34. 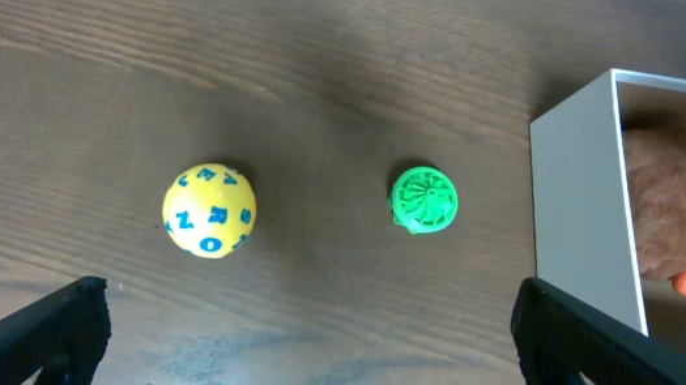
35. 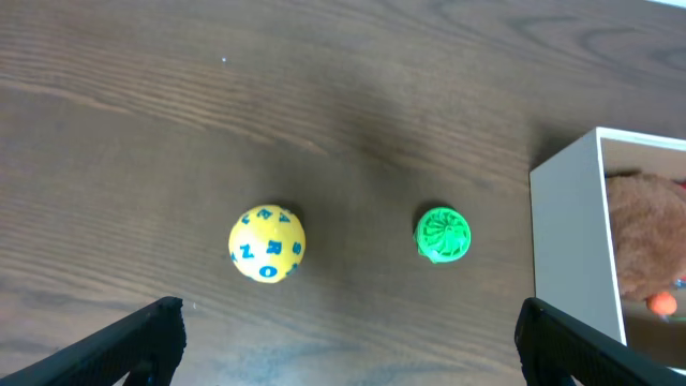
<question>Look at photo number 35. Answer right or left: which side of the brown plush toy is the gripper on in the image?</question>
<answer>left</answer>
